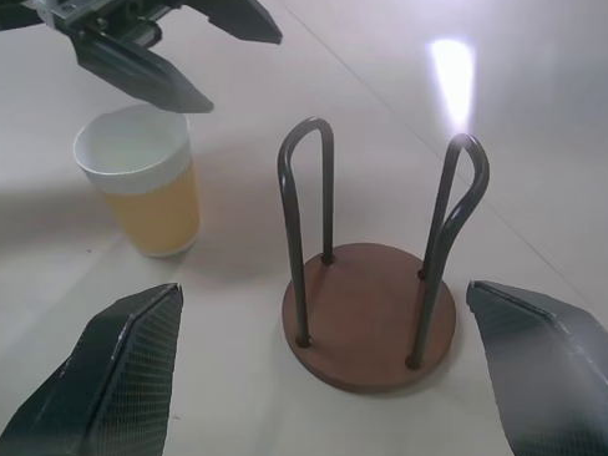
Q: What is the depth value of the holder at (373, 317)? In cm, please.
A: 29.2 centimetres.
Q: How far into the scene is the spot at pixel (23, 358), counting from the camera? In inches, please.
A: 11.4 inches.
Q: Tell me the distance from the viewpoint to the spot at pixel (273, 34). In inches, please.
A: 11.7 inches.
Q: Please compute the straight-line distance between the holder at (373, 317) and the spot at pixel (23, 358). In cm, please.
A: 21.6 centimetres.
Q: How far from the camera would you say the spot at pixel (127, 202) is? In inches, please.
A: 11.7 inches.
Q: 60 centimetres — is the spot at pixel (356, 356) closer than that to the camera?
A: Yes.
